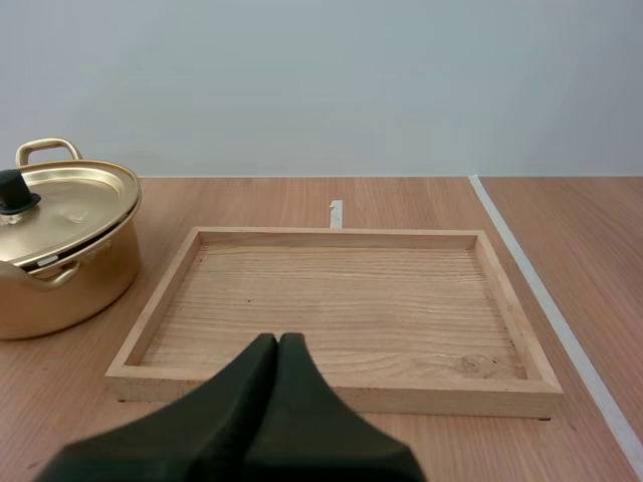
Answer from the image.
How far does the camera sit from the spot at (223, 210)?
about 425 mm
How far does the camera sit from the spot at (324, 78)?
about 415 mm
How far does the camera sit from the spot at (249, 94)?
about 429 mm
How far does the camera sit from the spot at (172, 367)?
about 251 mm
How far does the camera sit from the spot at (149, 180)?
about 489 mm
